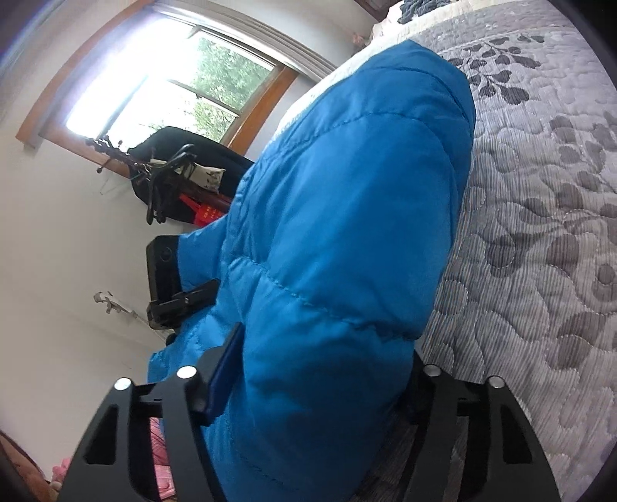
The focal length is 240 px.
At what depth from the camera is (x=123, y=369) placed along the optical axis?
104.8 centimetres

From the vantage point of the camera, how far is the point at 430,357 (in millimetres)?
112

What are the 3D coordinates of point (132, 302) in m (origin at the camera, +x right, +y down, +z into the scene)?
(-1.045, 0.229, 1.114)

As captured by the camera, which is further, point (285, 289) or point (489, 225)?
point (489, 225)

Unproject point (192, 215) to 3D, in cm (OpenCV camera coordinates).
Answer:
(-66.9, -27.9, 123.5)

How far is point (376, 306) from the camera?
6.6 centimetres

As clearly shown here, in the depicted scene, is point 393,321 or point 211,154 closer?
point 393,321

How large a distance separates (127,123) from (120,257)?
0.981 m

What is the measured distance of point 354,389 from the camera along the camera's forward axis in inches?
2.57

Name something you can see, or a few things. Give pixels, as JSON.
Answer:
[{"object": "wood-framed window", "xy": [185, 89]}, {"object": "white wall", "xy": [58, 239]}]

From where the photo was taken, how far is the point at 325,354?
64 mm

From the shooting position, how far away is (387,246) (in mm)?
68

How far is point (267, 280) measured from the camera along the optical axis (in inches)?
3.52

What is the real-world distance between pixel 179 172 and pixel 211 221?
0.329m

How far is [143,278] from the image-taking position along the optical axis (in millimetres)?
1165

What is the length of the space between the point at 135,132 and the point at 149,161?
53.3cm

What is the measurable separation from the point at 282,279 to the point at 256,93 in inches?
81.36

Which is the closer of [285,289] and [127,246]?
[285,289]
